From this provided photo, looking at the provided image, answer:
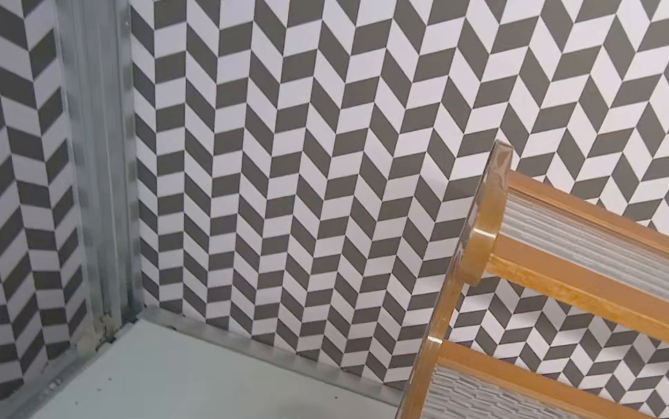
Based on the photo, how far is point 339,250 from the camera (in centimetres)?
45.9

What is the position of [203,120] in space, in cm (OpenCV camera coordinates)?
(-10.6, -7.0, 46.9)

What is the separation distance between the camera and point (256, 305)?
20.55 inches

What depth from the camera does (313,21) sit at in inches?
15.63

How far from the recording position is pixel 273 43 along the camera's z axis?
417 mm

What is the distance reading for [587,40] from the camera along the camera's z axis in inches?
12.56

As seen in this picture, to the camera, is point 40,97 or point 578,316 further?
point 40,97

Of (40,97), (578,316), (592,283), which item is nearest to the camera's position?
(592,283)

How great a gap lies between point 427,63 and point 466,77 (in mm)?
33

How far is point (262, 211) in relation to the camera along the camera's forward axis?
0.477 metres

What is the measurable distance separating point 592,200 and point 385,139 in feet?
0.603

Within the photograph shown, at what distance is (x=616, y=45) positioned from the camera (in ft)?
1.022

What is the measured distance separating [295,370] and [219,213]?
0.556 feet

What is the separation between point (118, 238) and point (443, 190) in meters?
0.318

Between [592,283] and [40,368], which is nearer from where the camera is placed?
[592,283]

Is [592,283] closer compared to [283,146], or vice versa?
[592,283]

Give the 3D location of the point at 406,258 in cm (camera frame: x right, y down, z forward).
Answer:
(7.1, 4.5, 43.9)

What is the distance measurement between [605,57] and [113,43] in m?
0.385

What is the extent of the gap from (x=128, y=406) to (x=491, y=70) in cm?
42.2

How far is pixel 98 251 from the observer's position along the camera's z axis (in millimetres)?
519

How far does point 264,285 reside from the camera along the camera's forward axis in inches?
19.97

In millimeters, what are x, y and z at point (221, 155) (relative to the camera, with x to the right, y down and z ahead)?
(-93, -42, 475)

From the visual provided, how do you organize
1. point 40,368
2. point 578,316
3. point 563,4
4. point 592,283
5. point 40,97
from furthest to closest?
point 40,368
point 40,97
point 578,316
point 563,4
point 592,283
